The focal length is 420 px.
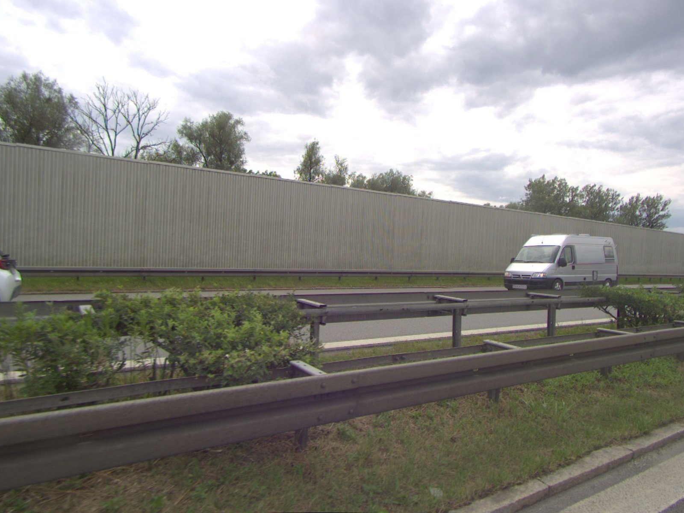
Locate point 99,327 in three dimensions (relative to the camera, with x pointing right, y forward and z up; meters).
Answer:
(-1.69, 2.84, -0.47)

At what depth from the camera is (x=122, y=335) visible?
2839 millimetres

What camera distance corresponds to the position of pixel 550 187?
7719 cm

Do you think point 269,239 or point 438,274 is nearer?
point 269,239

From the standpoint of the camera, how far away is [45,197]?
13695 millimetres

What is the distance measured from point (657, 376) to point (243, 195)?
15.1 meters

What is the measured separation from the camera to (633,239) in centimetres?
3722

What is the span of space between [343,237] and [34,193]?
40.7ft

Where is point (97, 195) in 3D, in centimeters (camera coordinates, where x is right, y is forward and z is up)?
(-865, 1449, 207)

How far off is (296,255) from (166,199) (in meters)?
5.97

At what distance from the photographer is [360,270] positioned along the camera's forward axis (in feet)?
61.5

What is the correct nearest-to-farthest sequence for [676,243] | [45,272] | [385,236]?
1. [45,272]
2. [385,236]
3. [676,243]

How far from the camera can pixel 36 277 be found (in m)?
7.61

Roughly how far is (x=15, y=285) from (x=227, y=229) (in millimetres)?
9914

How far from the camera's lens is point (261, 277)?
16.4 metres

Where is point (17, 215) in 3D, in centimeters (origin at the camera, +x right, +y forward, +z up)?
(-1061, 1326, 130)

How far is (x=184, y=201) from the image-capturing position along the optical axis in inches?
636

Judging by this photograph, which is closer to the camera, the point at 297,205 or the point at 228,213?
the point at 228,213

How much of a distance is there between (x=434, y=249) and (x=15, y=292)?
1974cm

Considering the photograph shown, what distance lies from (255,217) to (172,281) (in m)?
4.88

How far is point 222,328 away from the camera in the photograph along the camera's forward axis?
292 cm

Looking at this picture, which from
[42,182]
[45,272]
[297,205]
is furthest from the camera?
[297,205]

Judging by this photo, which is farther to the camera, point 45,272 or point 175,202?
point 175,202
